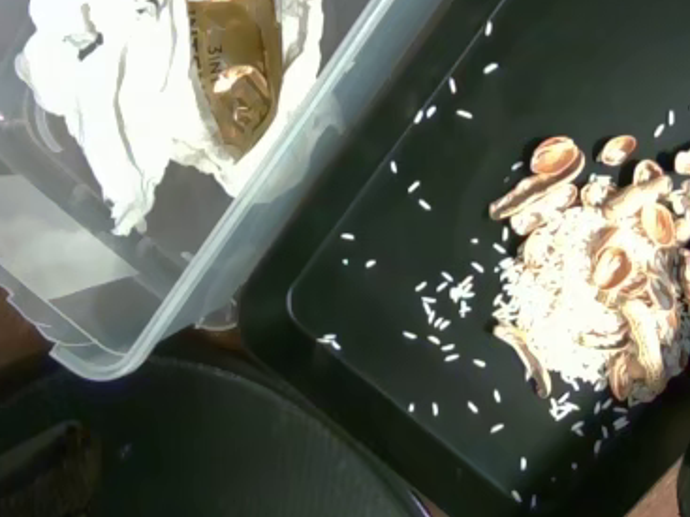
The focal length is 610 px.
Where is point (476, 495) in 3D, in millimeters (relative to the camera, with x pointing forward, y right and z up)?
(286, 62, -111)

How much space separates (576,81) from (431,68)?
66mm

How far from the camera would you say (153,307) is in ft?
0.934

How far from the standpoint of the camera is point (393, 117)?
11.25 inches

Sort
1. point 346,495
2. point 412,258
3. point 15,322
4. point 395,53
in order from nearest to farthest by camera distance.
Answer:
point 395,53 → point 412,258 → point 346,495 → point 15,322

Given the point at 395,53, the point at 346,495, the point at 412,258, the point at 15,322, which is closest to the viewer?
the point at 395,53

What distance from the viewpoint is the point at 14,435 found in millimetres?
366

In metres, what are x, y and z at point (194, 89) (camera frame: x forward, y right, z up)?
(0.290, -0.070, 0.080)

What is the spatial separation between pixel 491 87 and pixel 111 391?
25.7 centimetres

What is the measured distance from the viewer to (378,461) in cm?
28.9

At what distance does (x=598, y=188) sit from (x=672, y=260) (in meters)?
0.044

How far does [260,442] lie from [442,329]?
0.375 feet

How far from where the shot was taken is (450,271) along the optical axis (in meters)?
0.291

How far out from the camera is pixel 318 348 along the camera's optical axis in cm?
31.1

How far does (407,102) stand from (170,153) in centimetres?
12.0

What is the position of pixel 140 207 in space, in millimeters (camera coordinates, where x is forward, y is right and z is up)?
(318, -104, 26)

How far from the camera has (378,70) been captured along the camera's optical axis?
0.260 meters

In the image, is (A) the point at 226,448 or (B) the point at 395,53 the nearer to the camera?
(B) the point at 395,53

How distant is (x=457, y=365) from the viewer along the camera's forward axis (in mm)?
295

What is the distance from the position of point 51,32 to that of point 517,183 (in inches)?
8.94

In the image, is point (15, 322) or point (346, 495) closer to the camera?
point (346, 495)

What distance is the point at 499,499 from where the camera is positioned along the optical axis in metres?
0.293

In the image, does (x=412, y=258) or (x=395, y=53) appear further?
(x=412, y=258)
